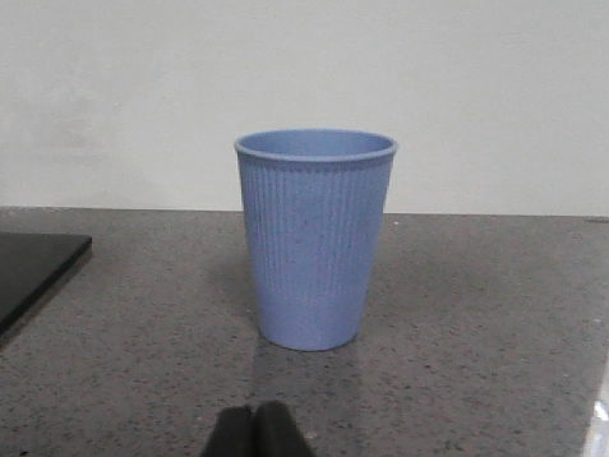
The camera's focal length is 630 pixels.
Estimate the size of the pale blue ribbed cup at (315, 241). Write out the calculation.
Actual span ≈ 12.3 cm
Opposite edges: (315, 129), (315, 350)
Span in pixels = 350 − 129 = 221 px
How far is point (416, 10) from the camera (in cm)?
50.7
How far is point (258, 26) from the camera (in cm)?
51.9
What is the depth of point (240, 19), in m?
0.52
